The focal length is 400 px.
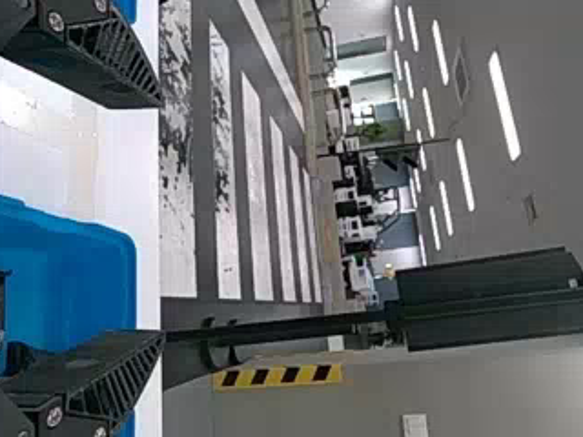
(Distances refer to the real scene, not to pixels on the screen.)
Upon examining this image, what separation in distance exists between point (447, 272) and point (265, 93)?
11.746 ft

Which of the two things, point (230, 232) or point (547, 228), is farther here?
point (547, 228)

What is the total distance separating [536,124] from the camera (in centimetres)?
360.9

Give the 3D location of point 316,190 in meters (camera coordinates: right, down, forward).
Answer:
(0.465, -0.528, 7.376)

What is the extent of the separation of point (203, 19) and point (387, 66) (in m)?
5.513

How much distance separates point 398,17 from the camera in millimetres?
7319

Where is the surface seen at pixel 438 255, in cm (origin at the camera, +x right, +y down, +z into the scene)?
(306.5, 77.9, 813.2)

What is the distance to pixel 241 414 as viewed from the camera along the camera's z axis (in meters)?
2.340

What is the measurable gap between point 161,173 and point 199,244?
549mm

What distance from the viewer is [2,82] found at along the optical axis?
0.443 metres

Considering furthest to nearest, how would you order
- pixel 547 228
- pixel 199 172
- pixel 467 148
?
pixel 467 148, pixel 547 228, pixel 199 172

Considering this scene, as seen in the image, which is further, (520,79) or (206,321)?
(520,79)

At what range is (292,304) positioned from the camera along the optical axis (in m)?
4.591

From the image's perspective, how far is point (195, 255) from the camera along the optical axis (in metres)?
2.448

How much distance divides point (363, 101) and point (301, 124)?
1941 mm

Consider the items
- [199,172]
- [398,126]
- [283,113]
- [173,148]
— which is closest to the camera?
[173,148]

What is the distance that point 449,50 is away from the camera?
6335mm

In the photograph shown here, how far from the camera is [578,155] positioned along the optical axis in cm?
294.4

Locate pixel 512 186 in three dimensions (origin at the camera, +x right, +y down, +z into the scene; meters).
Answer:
(2.576, -0.372, 4.474)

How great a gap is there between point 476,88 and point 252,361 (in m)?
4.756

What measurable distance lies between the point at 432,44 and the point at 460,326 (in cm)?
700.0

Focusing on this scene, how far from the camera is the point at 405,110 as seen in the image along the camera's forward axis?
7.827 m

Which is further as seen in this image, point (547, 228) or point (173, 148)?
point (547, 228)
